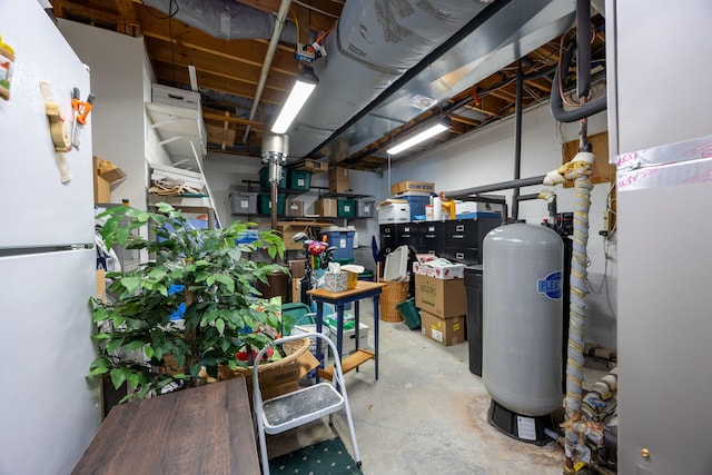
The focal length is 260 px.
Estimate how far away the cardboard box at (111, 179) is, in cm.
178.6
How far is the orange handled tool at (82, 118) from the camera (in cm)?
85.2
